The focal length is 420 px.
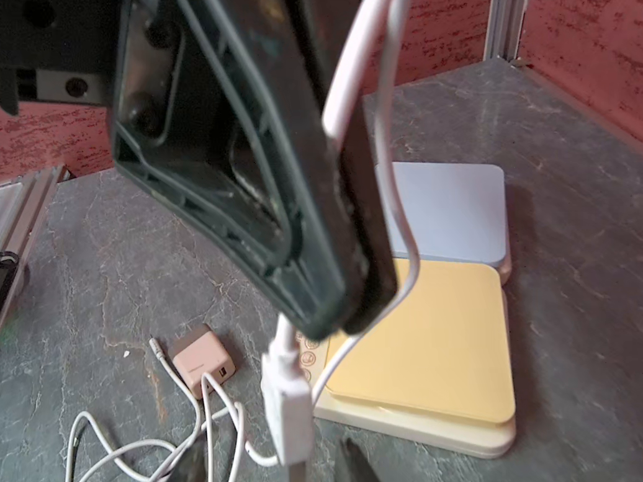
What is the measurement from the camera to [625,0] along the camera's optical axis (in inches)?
19.81

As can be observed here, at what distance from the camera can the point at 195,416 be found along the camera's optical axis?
333 millimetres

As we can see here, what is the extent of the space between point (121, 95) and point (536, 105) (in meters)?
0.588

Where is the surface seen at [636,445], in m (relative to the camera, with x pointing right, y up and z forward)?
(0.197, -0.121, 0.299)

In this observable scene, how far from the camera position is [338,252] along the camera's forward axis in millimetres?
63

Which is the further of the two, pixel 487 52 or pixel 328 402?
pixel 487 52

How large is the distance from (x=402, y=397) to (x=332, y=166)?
25.8cm

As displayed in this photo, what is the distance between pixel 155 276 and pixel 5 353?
168 mm

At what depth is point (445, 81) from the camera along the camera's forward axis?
25.59 inches

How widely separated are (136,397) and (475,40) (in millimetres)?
681

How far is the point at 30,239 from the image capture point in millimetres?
515

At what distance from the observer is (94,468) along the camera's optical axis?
308 millimetres

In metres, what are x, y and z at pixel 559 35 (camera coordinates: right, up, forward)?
(0.311, 0.256, 0.606)

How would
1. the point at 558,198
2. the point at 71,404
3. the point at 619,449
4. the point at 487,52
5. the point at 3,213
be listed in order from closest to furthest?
the point at 619,449 < the point at 71,404 < the point at 558,198 < the point at 3,213 < the point at 487,52

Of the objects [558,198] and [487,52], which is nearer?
[558,198]

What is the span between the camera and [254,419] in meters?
0.327

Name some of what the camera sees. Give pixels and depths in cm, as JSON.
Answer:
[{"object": "electronic scale", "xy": [429, 347], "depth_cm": 31.9}]

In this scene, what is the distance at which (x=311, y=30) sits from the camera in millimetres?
78
